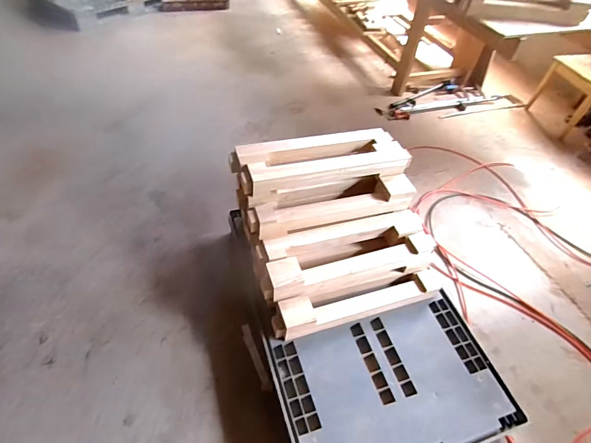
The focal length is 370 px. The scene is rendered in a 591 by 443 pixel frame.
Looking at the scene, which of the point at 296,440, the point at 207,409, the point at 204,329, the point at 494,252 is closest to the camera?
the point at 296,440

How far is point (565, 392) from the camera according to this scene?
1363 mm

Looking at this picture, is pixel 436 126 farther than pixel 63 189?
Yes

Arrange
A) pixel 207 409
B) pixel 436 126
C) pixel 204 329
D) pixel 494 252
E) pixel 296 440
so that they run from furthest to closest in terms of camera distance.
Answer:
pixel 436 126
pixel 494 252
pixel 204 329
pixel 207 409
pixel 296 440

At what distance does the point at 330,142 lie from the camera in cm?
152.4

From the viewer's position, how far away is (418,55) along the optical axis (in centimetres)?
261.2

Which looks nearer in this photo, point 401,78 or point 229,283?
point 229,283

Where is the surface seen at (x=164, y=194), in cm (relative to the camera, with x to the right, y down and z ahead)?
(-68.2, -14.2, 191.6)

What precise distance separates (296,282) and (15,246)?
1.305 meters

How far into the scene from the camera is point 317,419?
3.900 ft

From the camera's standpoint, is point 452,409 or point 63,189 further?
point 63,189

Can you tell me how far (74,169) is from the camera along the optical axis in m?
1.941

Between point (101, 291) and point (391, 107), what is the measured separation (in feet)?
6.849

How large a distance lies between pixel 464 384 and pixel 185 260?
1232 millimetres

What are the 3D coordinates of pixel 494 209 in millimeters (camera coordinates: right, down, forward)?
(1075, -64, 1982)

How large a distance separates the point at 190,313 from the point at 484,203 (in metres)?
1.615

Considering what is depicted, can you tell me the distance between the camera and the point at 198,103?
8.353ft

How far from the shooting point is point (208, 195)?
1.939 metres

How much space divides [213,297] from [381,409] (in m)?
0.789

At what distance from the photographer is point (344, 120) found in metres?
2.474

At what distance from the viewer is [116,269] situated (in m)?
1.637

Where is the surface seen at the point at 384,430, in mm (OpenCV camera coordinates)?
(286, 669, 1177)

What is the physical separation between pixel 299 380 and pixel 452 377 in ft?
1.758
